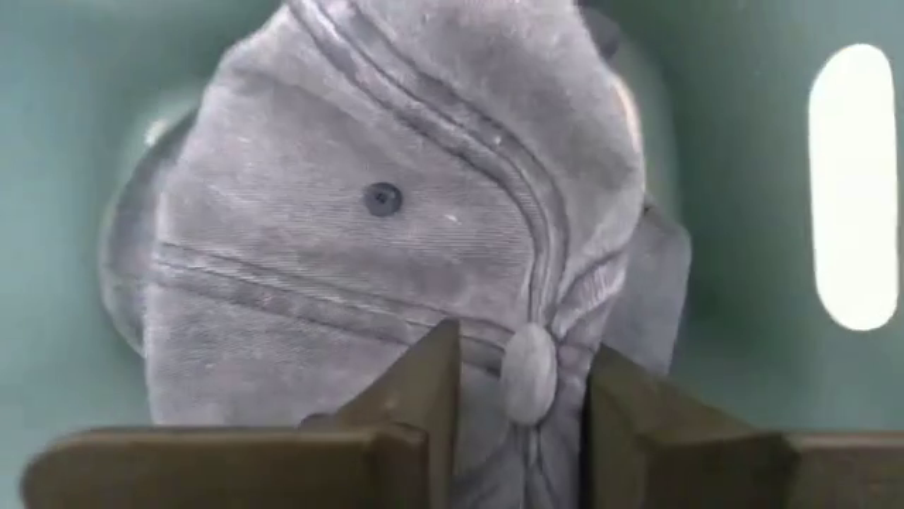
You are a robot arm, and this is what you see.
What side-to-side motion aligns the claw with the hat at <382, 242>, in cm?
left: 3.1

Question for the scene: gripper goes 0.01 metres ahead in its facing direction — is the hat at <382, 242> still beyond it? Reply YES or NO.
YES

